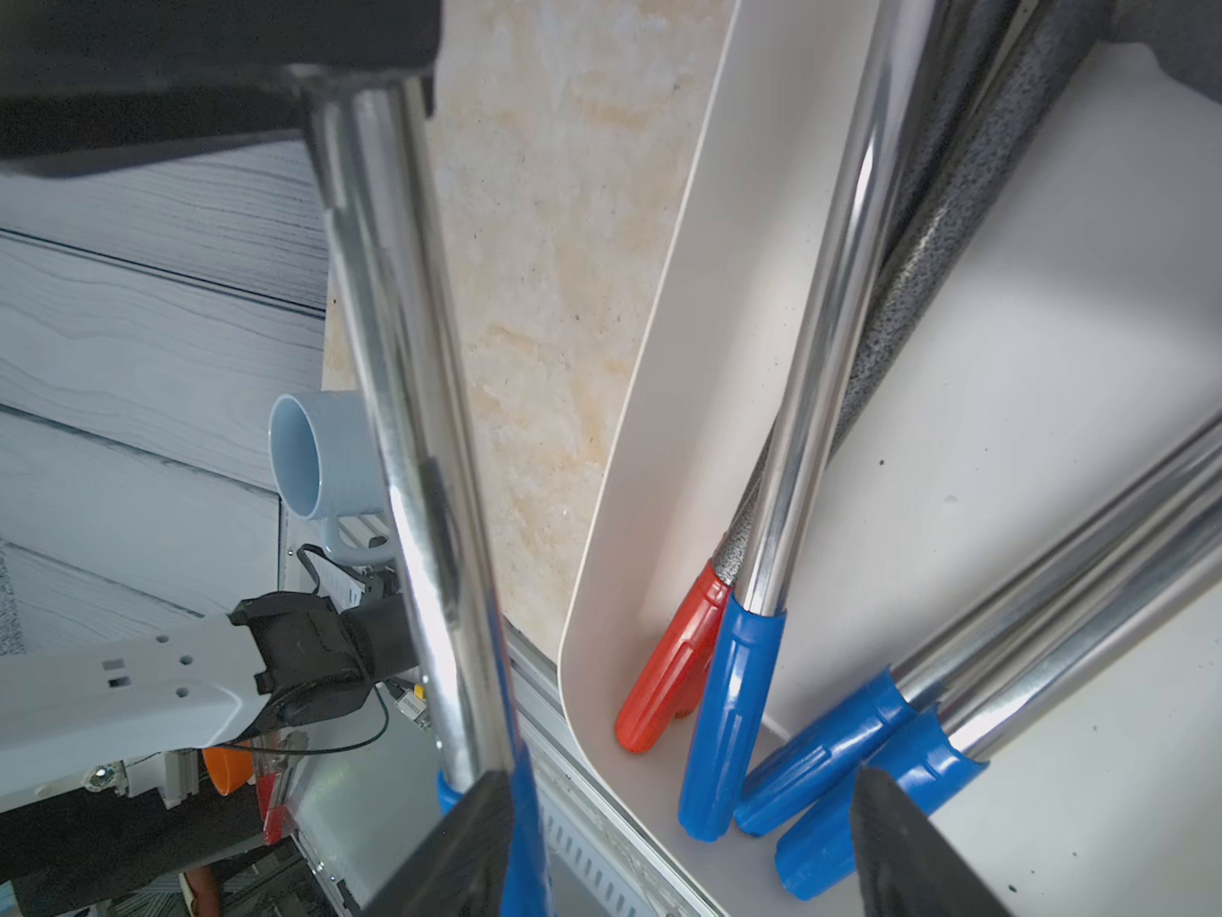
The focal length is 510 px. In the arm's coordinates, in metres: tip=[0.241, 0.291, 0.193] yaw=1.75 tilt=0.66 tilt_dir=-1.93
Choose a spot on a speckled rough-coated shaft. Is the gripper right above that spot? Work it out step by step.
Speckled rough-coated shaft: pixel (1064, 30)
Going straight down, the gripper lands at: (896, 552)
Gap right in the image ≈ 0.046 m
Gap up in the image ≈ 0.168 m
Image right, in the arm's axes = (cos(yaw), sin(yaw)) = (cos(1.75), sin(1.75)) = (-0.178, 0.984)
Image up, in the arm's axes = (-sin(yaw), cos(yaw)) = (-0.984, -0.178)
Move = gap right × image right + gap up × image up = 0.046 × (-0.178, 0.984) + 0.168 × (-0.984, -0.178) = (-0.174, 0.015) m
Goal = tip + move = (0.241, 0.291) + (-0.174, 0.015) = (0.067, 0.306) m
Distance to move = √((-0.174)² + 0.015²) = 0.175 m
Lined up (within 0.02 m)? 0.175 ≥ 0.02, so no
